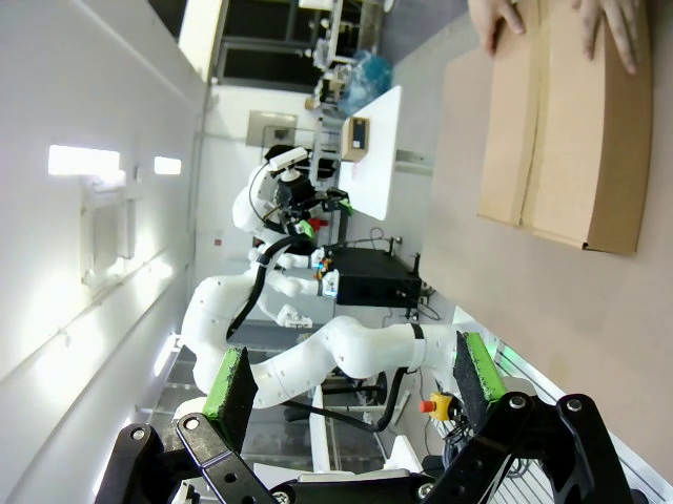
Checking the surface at <455, 44> against the surface at <536, 288>, the farther from the camera turns out to be the surface at <455, 44>.
From the camera, the surface at <368, 238> is more distant than the surface at <67, 482> by 8.1 feet.
From the camera's viewpoint, the closer of the surface at <230, 100> and the surface at <579, 30> is the surface at <579, 30>.
distance from the surface at <455, 44> to the surface at <230, 100> is roughly 10.9 feet
The surface at <108, 359> has a depth from the camera of 8.4 feet.
The estimated distance from the surface at <67, 482> to the surface at <368, 238> is 11.9 feet.
The actual distance between the surface at <108, 359> and the surface at <579, 30> is close to 10.6 feet.
